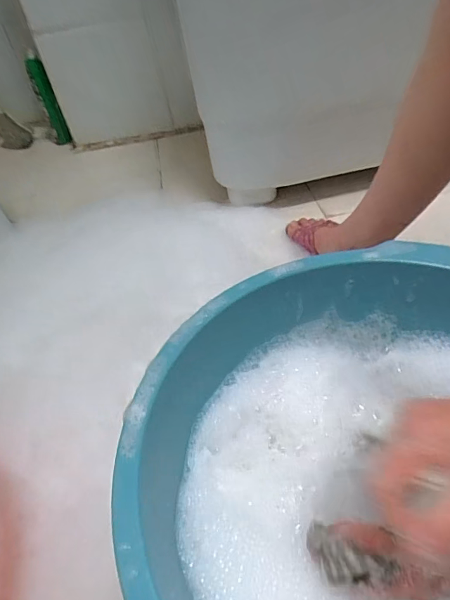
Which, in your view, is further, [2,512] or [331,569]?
[2,512]

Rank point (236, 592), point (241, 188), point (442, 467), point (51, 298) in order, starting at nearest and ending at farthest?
point (442, 467)
point (236, 592)
point (51, 298)
point (241, 188)

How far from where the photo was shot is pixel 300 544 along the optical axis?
335 mm

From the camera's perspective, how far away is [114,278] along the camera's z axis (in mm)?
690

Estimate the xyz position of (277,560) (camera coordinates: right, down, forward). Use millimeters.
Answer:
(40, 198, 327)

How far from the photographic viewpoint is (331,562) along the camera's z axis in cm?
30.4

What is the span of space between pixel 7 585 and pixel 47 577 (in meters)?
0.037

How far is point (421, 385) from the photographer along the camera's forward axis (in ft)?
1.383

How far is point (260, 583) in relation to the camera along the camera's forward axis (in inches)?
12.49

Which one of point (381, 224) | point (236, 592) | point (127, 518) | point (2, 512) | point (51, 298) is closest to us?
point (127, 518)

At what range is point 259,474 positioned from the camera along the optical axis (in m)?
0.391

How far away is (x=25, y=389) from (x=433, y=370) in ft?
1.613

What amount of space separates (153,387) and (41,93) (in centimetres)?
89.2

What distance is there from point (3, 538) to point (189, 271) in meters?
0.432

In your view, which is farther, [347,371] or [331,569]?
[347,371]

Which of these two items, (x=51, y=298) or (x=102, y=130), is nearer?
(x=51, y=298)

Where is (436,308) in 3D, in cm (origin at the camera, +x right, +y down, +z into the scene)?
(21.2, 0.9, 43.3)

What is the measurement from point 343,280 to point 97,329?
36.8 cm

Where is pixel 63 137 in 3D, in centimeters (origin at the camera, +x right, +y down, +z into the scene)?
(-39.7, -39.9, 105.7)

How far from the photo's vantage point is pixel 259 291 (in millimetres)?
417

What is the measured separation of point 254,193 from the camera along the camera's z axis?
798 mm

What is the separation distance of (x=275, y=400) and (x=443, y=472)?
0.642 feet

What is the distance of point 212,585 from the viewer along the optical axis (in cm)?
31.6
